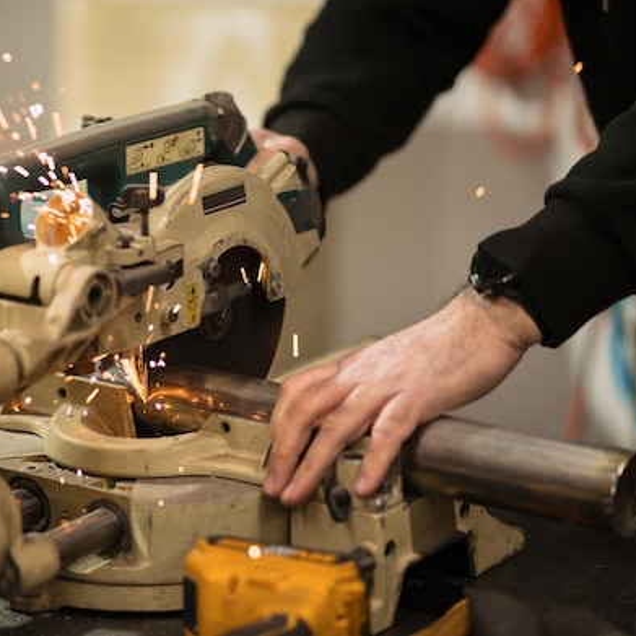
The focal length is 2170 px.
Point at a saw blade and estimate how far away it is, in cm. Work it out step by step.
Pixel: (230, 326)
Edges: (194, 366), (261, 259)
Size in the image = √((261 - 194)² + (366 - 259)²) = 126 px
True size ≈ 9.1 cm
Depth = focal length × true size / size in the image = 2170 × 9.1 / 126 = 156.7 cm
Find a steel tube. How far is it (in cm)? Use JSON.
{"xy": [464, 456], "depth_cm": 136.0}
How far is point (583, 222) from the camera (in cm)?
144.2
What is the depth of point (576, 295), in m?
1.432
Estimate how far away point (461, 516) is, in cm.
142.7
